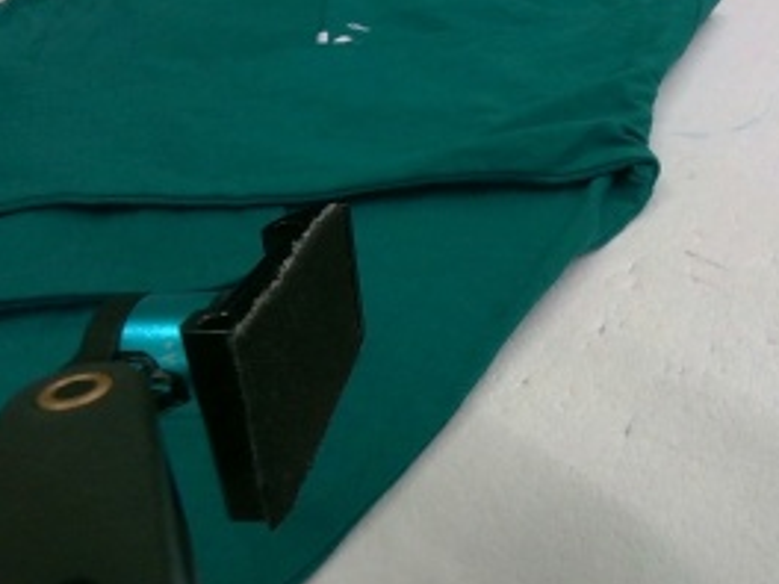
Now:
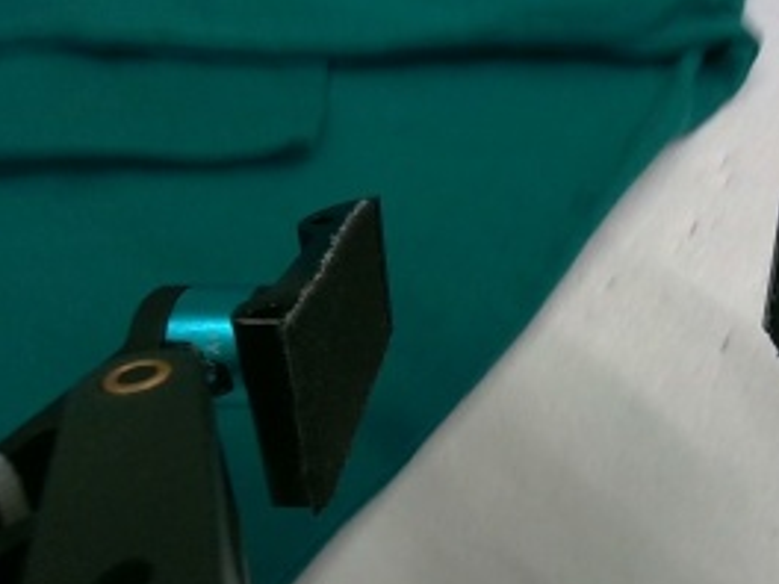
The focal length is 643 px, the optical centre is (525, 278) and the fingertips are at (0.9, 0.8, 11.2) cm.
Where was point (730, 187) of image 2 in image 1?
[636, 290]
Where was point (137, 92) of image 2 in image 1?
[118, 241]
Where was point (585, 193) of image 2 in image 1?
[502, 304]
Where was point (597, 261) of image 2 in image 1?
[513, 362]
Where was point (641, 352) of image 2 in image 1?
[550, 440]
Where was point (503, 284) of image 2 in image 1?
[427, 386]
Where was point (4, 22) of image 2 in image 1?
[10, 189]
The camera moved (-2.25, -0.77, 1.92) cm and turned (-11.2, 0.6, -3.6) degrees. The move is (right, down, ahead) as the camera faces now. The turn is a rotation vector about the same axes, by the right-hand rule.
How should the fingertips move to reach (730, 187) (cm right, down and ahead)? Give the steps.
In image 1: (636, 290)
Lens distortion: small
Without the rotation = (636, 290) rotated by (11.2, -0.6, 3.6) degrees = (634, 170)
Disparity in x = 634 - 730 = -96 px
Pixels from centre = 634 - 525 = 109 px
Depth = (focal length × move right - pixels from centre × move ahead) / disparity = (643 × (-2.25) - 109 × 1.92) / (-96) = (-1446.75 - 209.28) / (-96) = -1656.03 / (-96) = 17.3 cm
Right of the camera = (x - centre x) × depth / focal length = (730 - 525) × 17.3 / 643 = 5.5 cm
Down from the camera = (y - centre y) × depth / focal length = (187 - 278) × 17.3 / 643 = -2.4 cm
From the fingertips = (right, down, depth) - fingertips = (5.5, -2.4, 17.3) - (0.9, 0.8, 11.2) = (4.6, -3.2, 6.1) cm
Between the fingers? no
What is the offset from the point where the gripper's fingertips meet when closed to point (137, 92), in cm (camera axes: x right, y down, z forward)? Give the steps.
In image 1: (118, 241)
Lens distortion: small
Without the rotation = (118, 241) rotated by (11.2, -0.6, 3.6) degrees = (101, 84)
Disparity in x = 101 - 137 = -36 px
Pixels from centre = 101 - 525 = -424 px
Depth = (focal length × move right - pixels from centre × move ahead) / disparity = (643 × (-2.25) - (-424) × 1.92) / (-36) = (-1446.75 - (-814.08)) / (-36) = -632.67 / (-36) = 17.6 cm
Right of the camera = (x - centre x) × depth / focal length = (137 - 525) × 17.6 / 643 = -10.6 cm
Down from the camera = (y - centre y) × depth / focal length = (92 - 278) × 17.6 / 643 = -5.1 cm
From the fingertips = (right, down, depth) - fingertips = (-10.6, -5.1, 17.6) - (0.9, 0.8, 11.2) = (-11.5, -5.9, 6.4) cm
Between the fingers? no
